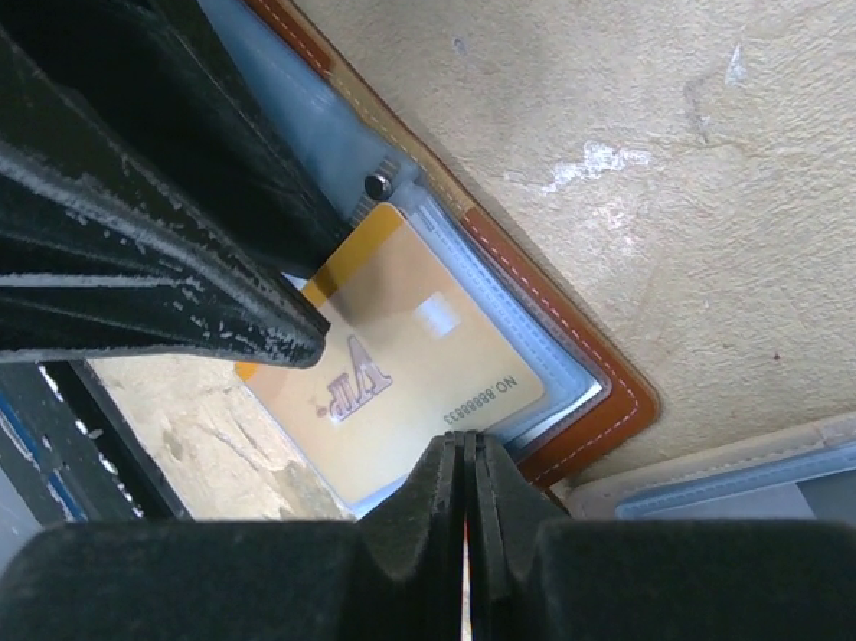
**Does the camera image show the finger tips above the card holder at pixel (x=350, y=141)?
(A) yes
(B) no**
B

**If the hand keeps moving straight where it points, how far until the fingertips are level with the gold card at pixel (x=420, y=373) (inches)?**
0.4in

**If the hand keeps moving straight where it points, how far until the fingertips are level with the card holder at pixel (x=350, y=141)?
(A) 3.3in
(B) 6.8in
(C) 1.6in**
C

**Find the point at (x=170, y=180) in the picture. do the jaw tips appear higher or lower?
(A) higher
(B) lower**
B

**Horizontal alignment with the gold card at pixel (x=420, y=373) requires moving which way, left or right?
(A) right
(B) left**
B

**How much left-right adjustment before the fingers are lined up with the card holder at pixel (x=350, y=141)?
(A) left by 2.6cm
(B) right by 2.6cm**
A

